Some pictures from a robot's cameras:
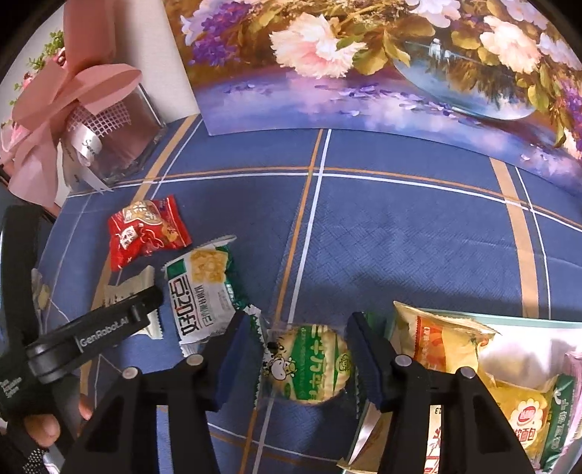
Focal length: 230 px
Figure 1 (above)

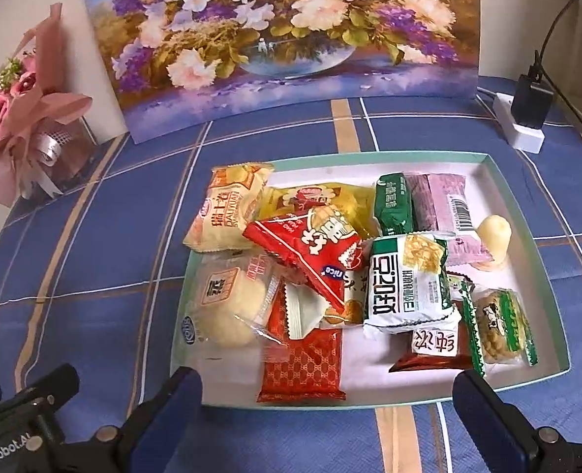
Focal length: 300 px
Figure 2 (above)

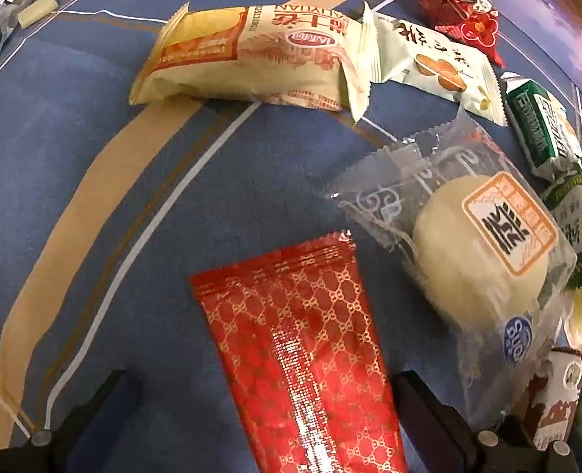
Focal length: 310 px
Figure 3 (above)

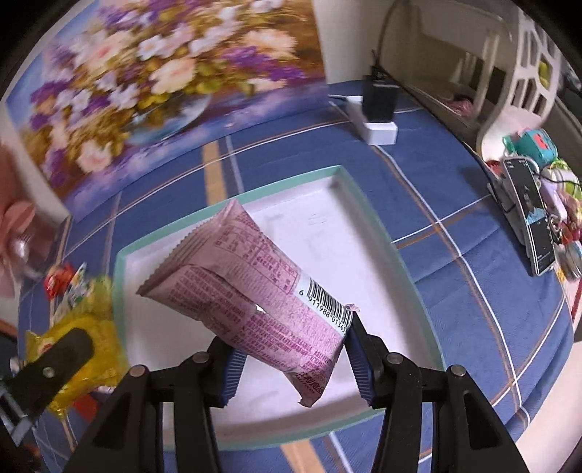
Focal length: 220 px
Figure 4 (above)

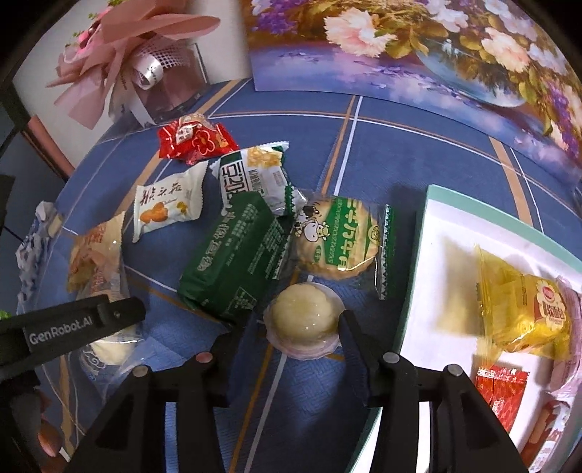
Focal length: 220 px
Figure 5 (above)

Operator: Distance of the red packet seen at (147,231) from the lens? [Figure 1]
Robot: about 17.0 cm
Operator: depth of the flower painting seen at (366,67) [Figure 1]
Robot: about 16.4 cm
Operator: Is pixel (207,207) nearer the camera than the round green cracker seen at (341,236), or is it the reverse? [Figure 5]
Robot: the round green cracker seen at (341,236)
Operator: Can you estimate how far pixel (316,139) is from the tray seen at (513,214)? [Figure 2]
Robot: about 24.6 cm
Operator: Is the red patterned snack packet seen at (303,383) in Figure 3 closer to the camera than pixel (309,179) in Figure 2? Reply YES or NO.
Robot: YES
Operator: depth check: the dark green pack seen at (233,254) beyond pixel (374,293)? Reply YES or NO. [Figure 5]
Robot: NO
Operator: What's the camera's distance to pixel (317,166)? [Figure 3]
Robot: about 12.6 cm
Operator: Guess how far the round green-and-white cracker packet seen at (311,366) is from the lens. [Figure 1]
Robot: about 11.2 cm
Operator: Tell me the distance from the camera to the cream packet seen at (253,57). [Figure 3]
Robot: about 10.5 cm
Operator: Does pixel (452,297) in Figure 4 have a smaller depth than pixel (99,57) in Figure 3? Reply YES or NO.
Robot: NO
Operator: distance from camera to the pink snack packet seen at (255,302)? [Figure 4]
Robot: about 8.1 cm
